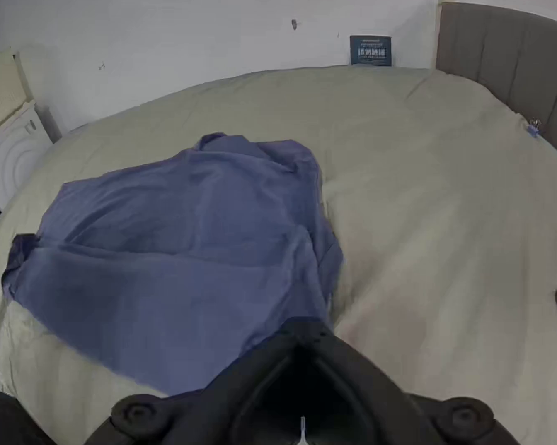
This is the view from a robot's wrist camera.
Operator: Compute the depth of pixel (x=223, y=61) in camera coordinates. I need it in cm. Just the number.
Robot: 83
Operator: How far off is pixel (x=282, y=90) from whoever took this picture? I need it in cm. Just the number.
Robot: 58
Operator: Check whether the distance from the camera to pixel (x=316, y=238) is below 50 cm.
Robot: Yes
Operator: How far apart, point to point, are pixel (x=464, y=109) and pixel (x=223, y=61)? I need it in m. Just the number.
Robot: 0.90
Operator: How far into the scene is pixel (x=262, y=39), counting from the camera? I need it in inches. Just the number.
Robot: 30
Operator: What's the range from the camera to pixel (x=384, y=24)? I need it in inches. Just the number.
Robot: 25
